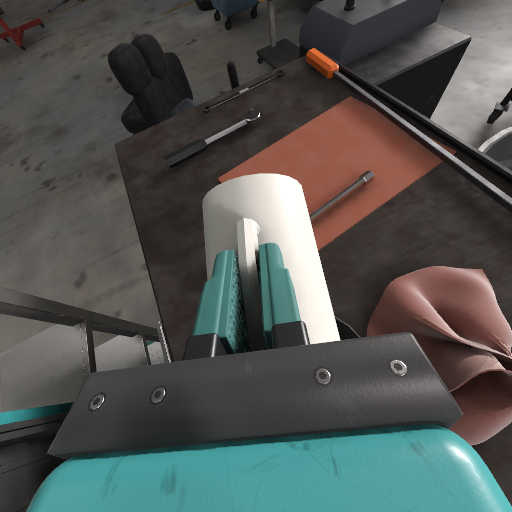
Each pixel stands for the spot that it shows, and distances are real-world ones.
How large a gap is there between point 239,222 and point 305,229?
7.3 cm

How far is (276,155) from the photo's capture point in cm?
44.8

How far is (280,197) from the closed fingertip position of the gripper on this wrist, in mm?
74

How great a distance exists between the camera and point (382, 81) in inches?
27.58

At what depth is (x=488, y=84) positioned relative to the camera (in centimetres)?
172.5

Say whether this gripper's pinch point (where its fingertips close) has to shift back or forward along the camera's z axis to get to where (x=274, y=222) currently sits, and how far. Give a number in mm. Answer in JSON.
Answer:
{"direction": "forward", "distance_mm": 38}

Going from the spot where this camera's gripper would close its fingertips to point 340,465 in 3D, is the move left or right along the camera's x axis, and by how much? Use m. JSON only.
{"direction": "right", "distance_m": 0.017}

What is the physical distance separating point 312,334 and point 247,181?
0.396 ft

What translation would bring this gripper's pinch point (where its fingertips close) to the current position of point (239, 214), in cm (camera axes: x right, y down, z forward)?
(-1.1, -4.1, 4.1)

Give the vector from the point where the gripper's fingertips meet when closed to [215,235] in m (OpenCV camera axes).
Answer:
(-0.031, -0.026, 0.051)

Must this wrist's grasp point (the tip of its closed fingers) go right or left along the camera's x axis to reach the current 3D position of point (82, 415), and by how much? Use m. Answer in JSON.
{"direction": "left", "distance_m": 0.044}

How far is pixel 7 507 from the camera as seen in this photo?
34.3cm

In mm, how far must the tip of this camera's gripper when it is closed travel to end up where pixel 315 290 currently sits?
60

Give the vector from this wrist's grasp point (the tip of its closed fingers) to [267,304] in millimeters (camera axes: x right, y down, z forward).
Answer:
(6, 9, -44)

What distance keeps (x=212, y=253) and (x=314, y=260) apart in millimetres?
81

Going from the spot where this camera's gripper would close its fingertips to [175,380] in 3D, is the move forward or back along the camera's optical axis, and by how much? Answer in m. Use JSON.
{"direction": "back", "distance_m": 0.068}

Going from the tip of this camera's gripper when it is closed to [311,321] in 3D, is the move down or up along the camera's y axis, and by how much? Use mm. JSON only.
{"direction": "down", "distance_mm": 35}

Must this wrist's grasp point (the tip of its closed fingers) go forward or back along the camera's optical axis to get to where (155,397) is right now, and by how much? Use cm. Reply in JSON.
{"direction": "back", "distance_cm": 7.1}

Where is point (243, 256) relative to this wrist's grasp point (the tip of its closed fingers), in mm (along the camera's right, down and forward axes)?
(-5, -9, -17)

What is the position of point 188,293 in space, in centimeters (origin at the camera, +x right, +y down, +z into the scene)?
(-10.3, 5.7, 35.2)
